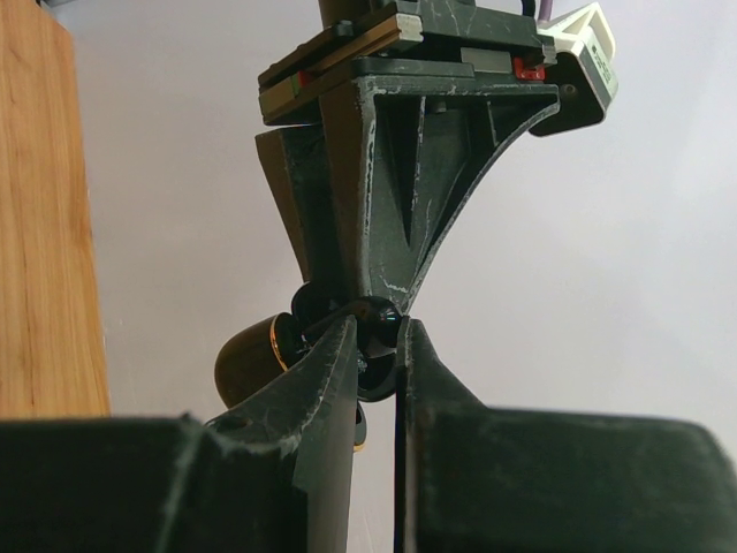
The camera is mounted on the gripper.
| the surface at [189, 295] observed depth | 53cm |
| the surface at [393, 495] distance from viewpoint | 3cm |
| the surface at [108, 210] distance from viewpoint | 57cm |
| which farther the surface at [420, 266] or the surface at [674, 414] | the surface at [674, 414] |
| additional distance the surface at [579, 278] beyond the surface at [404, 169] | 32cm |
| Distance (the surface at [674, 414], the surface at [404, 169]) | 42cm |
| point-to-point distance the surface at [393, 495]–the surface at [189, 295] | 53cm |
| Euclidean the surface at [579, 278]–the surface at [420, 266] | 36cm |
